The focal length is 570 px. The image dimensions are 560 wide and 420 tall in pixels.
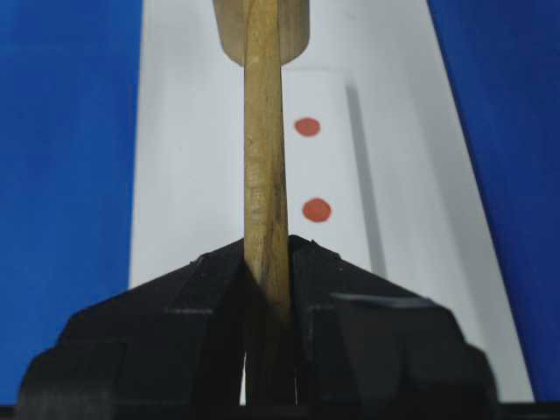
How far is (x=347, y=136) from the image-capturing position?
386mm

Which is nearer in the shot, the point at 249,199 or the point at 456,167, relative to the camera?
the point at 249,199

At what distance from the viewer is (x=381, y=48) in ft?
1.482

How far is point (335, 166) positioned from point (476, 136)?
123 millimetres

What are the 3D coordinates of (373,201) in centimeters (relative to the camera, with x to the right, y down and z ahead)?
(6.5, -1.1, 38.0)

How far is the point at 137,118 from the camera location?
1.343ft

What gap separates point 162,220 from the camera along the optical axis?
36.8 centimetres

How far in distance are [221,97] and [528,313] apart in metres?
0.256

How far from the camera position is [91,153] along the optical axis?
1.303 ft

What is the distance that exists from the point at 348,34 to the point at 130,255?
0.249m

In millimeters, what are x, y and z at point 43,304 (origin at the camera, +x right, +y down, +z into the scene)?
(-141, 52, 343)

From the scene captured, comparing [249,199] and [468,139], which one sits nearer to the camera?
[249,199]

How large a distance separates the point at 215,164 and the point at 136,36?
5.46 inches

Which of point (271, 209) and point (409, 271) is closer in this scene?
point (271, 209)

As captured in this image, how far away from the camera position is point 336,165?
1.227 ft

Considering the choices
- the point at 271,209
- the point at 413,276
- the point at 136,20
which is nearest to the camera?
the point at 271,209

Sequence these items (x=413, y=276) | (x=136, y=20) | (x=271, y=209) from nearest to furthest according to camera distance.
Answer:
1. (x=271, y=209)
2. (x=413, y=276)
3. (x=136, y=20)

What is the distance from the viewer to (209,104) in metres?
0.416

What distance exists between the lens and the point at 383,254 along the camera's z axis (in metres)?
0.362

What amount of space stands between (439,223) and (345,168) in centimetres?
7.2

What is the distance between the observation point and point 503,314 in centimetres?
34.7

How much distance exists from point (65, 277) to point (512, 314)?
0.914 feet

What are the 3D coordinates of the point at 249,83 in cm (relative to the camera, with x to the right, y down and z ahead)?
(-0.7, -3.5, 14.6)
